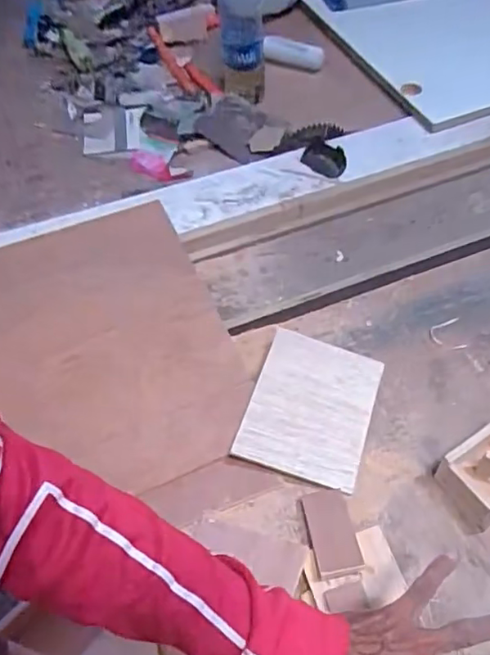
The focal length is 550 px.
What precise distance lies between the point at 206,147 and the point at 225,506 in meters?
0.58

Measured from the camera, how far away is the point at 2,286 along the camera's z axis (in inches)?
26.53

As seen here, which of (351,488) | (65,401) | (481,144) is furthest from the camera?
(481,144)

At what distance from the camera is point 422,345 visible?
2.117ft

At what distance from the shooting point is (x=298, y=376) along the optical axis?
60.6 centimetres

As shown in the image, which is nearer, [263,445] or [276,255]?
[263,445]

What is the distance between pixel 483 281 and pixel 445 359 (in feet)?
0.43

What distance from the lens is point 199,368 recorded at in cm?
60.9

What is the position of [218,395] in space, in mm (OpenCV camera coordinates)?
(-25, 75, 592)

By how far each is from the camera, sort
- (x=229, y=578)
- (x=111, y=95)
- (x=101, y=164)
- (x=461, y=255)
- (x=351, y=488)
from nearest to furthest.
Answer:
1. (x=229, y=578)
2. (x=351, y=488)
3. (x=461, y=255)
4. (x=101, y=164)
5. (x=111, y=95)

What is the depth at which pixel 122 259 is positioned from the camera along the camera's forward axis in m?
0.70

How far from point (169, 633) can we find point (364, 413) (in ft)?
1.10

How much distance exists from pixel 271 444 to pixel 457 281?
13.18 inches

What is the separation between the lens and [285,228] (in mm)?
760

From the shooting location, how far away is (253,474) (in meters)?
0.55

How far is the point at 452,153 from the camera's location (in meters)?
0.80

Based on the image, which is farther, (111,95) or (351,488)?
(111,95)

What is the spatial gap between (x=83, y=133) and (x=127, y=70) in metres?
0.18

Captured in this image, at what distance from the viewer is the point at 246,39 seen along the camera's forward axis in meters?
0.89

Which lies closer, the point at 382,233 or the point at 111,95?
the point at 382,233

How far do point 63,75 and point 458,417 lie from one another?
860 mm

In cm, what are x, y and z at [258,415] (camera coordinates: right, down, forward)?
(1.7, 9.5, 57.3)

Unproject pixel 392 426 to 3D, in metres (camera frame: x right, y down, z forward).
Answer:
(0.163, 0.109, 0.579)
